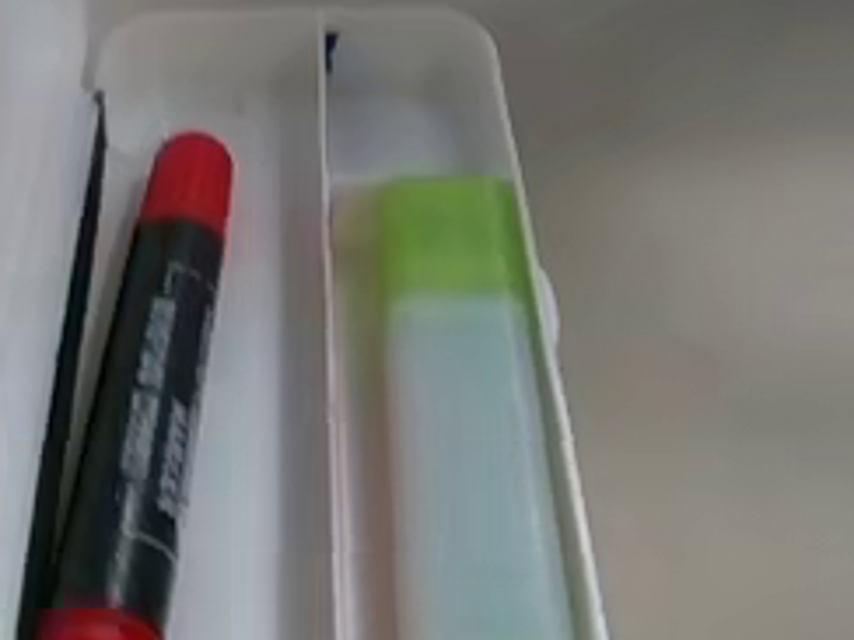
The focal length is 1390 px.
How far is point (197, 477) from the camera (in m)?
0.230
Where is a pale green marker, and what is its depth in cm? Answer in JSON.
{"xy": [488, 631], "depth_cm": 20.1}
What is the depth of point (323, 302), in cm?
25.6
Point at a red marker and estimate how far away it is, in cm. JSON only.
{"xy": [106, 610], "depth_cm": 19.2}
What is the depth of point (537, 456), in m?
0.224
